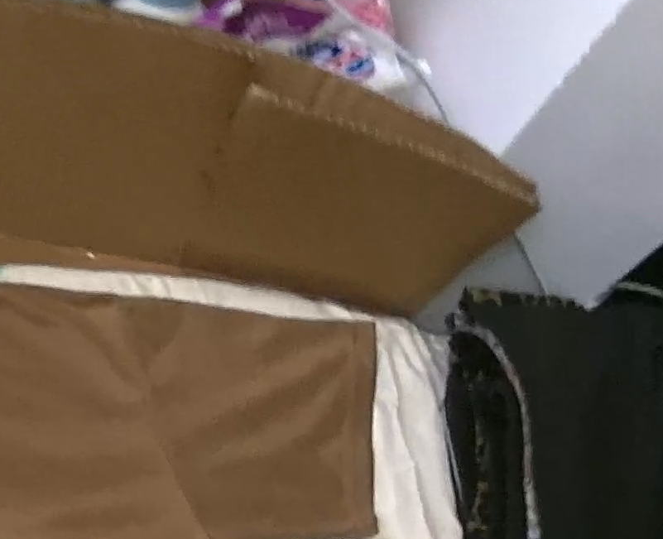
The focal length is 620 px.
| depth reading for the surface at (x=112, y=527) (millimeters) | 343 |
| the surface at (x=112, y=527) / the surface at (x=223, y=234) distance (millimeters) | 247 |
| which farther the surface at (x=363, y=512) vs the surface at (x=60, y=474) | surface at (x=363, y=512) |
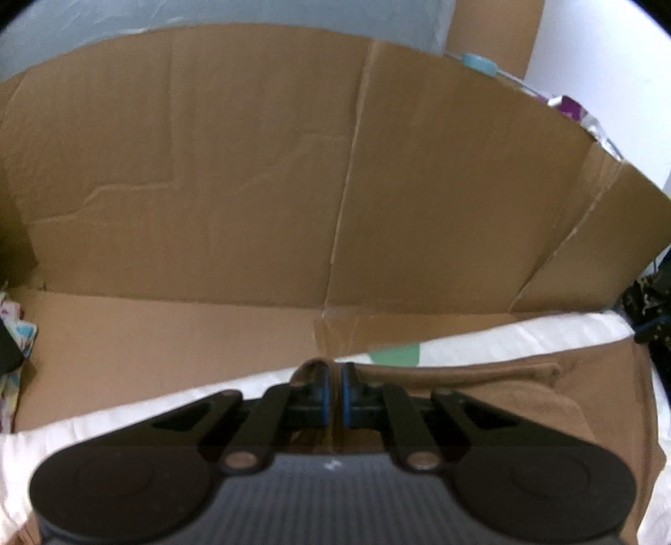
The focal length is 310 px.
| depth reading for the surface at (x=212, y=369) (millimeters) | 212 |
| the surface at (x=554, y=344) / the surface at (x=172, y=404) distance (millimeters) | 341 |
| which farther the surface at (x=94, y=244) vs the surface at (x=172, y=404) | surface at (x=94, y=244) |
